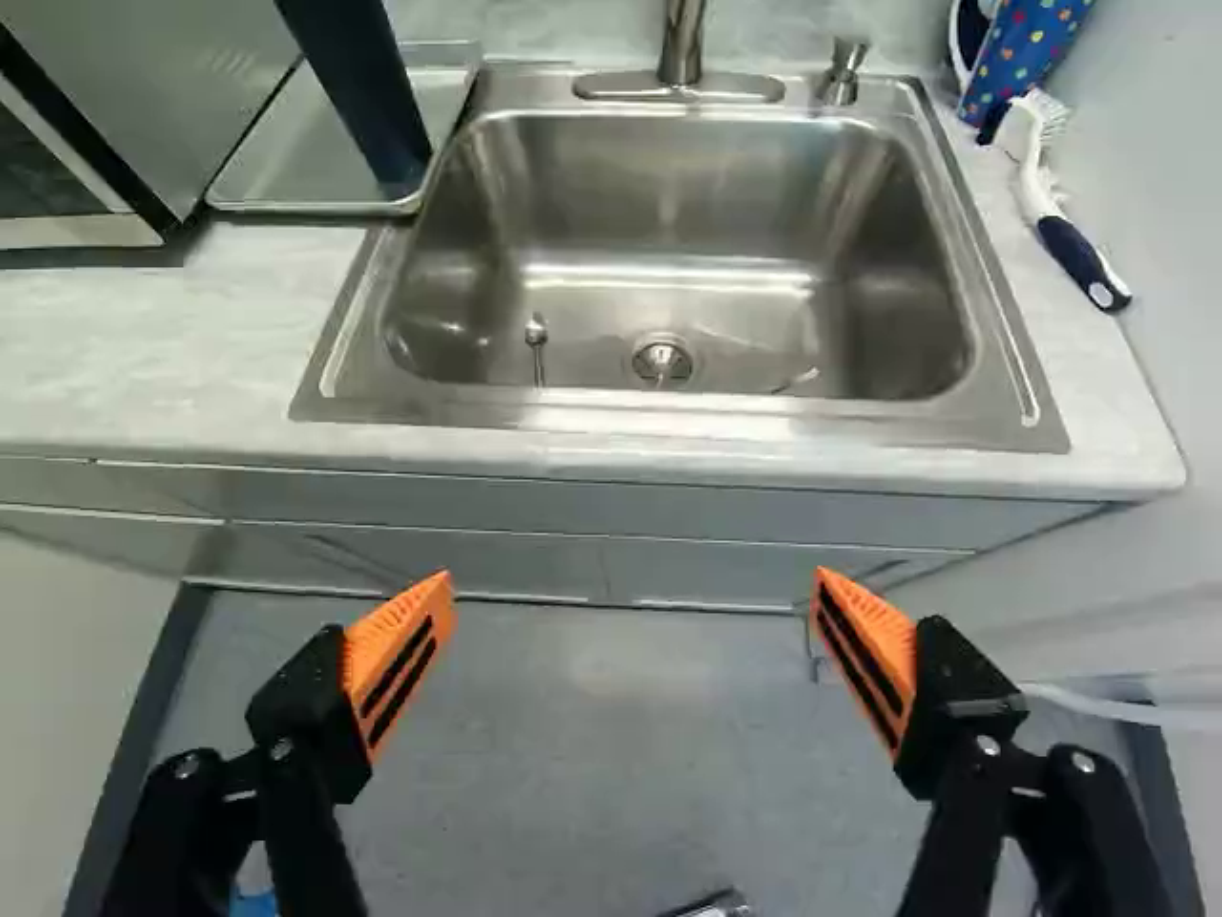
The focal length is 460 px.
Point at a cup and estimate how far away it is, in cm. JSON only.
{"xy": [359, 92], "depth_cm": 42.1}
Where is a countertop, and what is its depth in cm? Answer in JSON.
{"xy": [155, 365], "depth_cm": 40.4}
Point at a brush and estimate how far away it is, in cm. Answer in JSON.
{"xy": [1074, 237], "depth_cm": 42.5}
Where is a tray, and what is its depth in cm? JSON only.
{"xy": [289, 176], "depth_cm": 47.9}
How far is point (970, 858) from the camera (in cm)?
8.2
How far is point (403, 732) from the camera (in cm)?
106.2
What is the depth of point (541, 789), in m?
1.015
